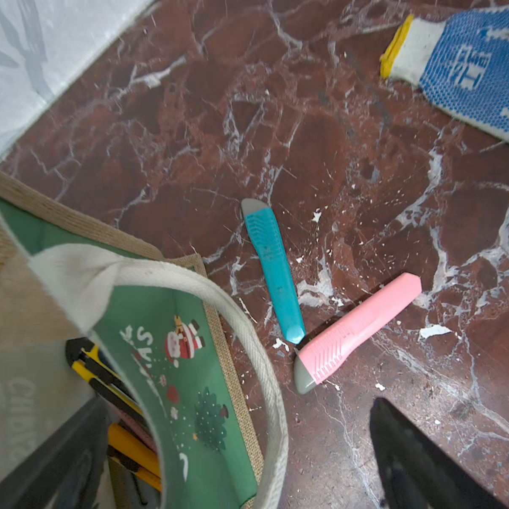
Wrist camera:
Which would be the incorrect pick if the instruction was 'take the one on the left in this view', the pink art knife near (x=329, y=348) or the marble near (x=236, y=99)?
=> the pink art knife
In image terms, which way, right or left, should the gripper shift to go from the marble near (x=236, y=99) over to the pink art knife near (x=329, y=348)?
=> right
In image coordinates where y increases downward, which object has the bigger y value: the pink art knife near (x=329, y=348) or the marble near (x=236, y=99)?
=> the pink art knife
